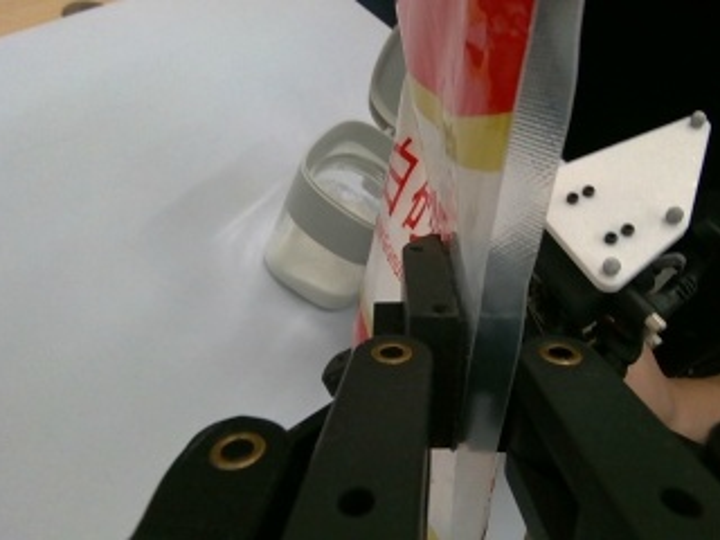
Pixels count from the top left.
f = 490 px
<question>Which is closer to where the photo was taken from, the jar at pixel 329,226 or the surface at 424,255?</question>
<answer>surface at 424,255</answer>
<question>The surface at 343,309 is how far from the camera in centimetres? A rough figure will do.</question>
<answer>35</answer>
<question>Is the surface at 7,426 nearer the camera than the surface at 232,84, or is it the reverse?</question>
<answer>surface at 7,426</answer>
